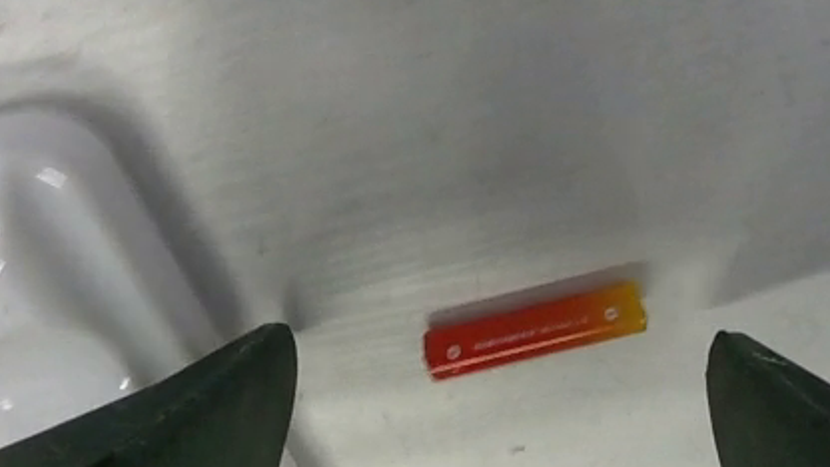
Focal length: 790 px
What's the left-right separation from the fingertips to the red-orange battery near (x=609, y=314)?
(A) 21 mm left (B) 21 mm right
(B) 21 mm right
